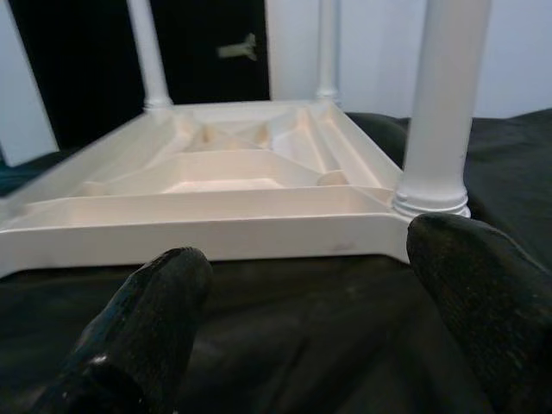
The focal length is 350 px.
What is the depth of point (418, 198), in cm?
21.1
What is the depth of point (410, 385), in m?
0.152
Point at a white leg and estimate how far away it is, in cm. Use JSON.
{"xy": [329, 28], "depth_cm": 62.7}
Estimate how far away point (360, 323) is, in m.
0.185
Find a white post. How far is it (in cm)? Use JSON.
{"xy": [158, 99], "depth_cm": 64.9}
